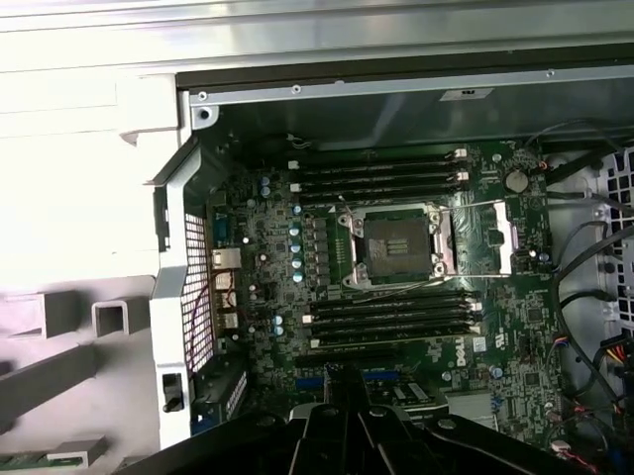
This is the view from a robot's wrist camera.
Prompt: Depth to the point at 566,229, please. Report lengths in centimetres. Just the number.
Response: 36.6

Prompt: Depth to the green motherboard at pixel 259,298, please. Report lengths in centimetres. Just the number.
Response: 34.7

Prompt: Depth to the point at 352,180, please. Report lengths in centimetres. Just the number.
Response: 35.2

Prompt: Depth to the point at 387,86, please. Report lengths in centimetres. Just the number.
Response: 21.2

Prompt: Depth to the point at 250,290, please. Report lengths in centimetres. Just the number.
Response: 34.6

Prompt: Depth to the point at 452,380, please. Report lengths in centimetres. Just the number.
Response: 35.1

